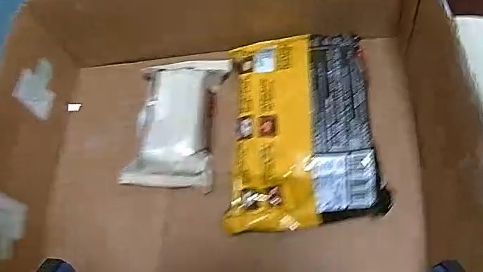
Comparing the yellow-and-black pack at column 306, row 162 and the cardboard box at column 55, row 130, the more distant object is the cardboard box.
